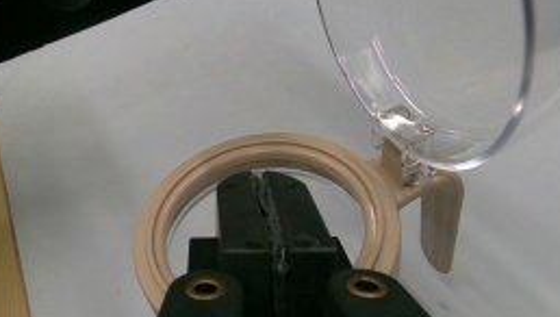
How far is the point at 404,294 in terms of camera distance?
2.76 inches

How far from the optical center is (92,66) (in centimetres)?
39.1

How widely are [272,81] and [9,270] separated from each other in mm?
217

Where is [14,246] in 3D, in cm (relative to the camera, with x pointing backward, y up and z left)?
(-27.6, -5.5, 16.8)

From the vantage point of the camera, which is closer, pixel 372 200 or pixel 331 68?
pixel 372 200

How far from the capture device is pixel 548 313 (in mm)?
212

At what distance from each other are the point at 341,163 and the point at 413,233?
0.346 ft

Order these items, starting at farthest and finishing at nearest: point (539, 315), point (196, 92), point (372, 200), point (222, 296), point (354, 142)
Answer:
point (196, 92)
point (354, 142)
point (539, 315)
point (372, 200)
point (222, 296)

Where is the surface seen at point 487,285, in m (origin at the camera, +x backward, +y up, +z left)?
(-0.224, -0.058, -0.092)

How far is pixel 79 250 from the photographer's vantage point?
0.257 metres

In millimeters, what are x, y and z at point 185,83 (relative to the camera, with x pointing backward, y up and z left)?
(-358, 57, 73)

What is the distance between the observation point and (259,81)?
1.153 ft

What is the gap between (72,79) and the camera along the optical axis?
38.1cm

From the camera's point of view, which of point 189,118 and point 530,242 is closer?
point 530,242

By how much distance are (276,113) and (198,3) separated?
186 mm

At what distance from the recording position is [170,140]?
315 mm

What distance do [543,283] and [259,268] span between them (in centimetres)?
19.2

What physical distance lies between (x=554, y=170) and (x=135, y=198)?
233 mm

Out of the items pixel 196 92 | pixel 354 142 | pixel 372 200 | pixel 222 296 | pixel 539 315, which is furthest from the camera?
pixel 196 92

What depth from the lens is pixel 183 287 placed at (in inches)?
2.70

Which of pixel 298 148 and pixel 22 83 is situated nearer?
pixel 298 148

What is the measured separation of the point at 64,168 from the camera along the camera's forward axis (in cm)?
30.6

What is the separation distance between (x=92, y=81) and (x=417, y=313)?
0.365 m
